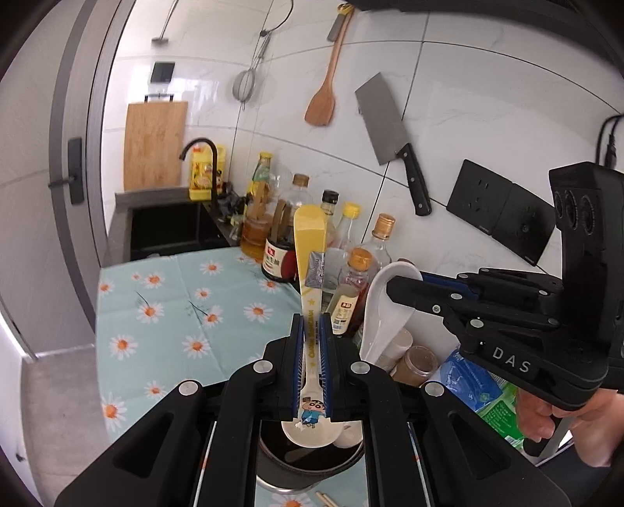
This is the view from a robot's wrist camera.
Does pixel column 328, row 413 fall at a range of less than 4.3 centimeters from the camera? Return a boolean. false
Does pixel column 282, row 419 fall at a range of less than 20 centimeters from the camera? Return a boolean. true
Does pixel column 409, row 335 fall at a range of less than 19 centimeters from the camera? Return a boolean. false
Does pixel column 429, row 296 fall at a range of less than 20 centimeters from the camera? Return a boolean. true
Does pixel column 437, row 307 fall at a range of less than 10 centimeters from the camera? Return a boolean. false
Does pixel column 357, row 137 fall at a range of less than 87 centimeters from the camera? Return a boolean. true
